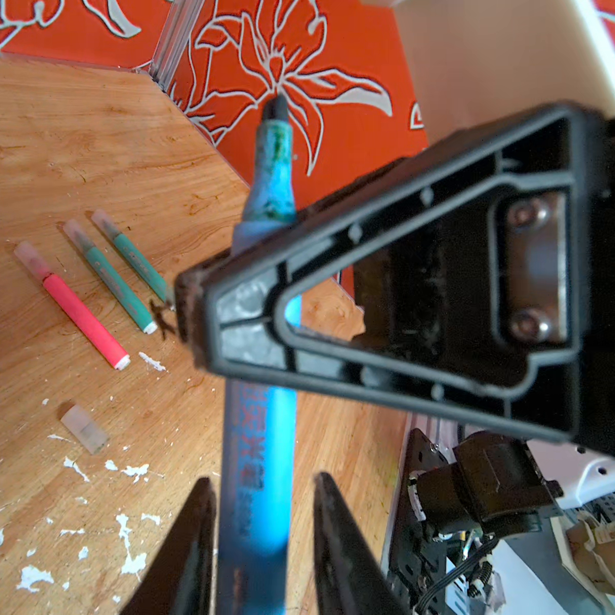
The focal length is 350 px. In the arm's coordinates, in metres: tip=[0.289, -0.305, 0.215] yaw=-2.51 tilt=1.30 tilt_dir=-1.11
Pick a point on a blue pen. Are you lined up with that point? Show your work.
Blue pen: at (259, 436)
Spot straight below the gripper: (81, 593)
Error right in the image ≈ -0.017 m, ignoring height (the point only appears right of the landing spot because of the viewpoint)
Error up in the image ≈ 0.000 m
Image right, in the arm's axes = (cos(yaw), sin(yaw)) = (cos(-2.51), sin(-2.51)) = (-0.807, -0.590)
Image up, in the arm's axes = (-sin(yaw), cos(yaw)) = (0.590, -0.807)
Move = error right × image right + error up × image up = -0.017 × (-0.807, -0.590) + 0.000 × (0.590, -0.807) = (0.014, 0.010) m
Goal = tip + move = (0.289, -0.305) + (0.014, 0.010) = (0.303, -0.295) m
Distance to move = √(0.014² + 0.010²) = 0.017 m
Lined up (within 0.02 m)? 0.017 < 0.02, so yes
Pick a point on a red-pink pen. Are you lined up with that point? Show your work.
Red-pink pen: at (82, 319)
Spot straight below the gripper: (81, 593)
Error right in the image ≈ -0.061 m
Error up in the image ≈ 0.169 m
Image right, in the arm's axes = (cos(yaw), sin(yaw)) = (cos(-2.51), sin(-2.51)) = (-0.807, -0.590)
Image up, in the arm's axes = (-sin(yaw), cos(yaw)) = (0.590, -0.807)
Move = error right × image right + error up × image up = -0.061 × (-0.807, -0.590) + 0.169 × (0.590, -0.807) = (0.149, -0.100) m
Goal = tip + move = (0.289, -0.305) + (0.149, -0.100) = (0.438, -0.405) m
Distance to move = √(0.149² + (-0.100)²) = 0.179 m
Lined up (within 0.02 m)? 0.179 ≥ 0.02, so no
